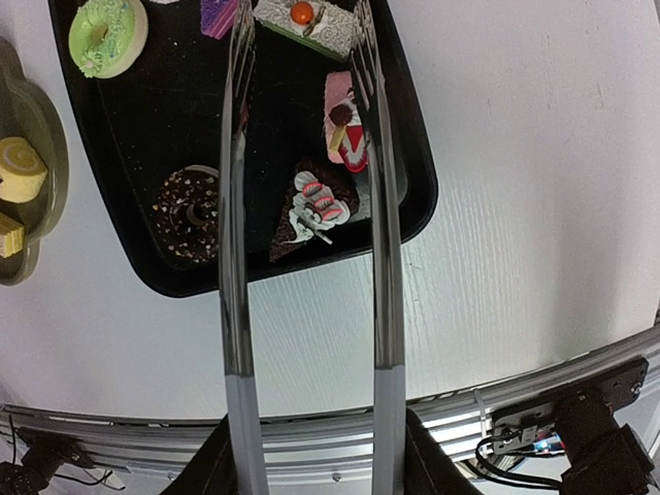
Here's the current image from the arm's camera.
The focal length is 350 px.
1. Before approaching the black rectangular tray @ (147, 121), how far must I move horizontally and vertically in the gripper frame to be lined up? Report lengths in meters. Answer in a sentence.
The sideways and vertical offset from the gripper's axis to the black rectangular tray @ (147, 121) is 0.133 m left and 0.070 m up.
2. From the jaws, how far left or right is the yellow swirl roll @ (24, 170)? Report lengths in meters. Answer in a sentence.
For the fingers to line up with the yellow swirl roll @ (24, 170), the hand should shift 0.262 m left.
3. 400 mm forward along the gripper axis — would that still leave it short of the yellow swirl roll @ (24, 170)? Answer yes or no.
no
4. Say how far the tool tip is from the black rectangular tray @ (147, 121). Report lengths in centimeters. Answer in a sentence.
The gap between the jaw tips and the black rectangular tray @ (147, 121) is about 25.0 cm.
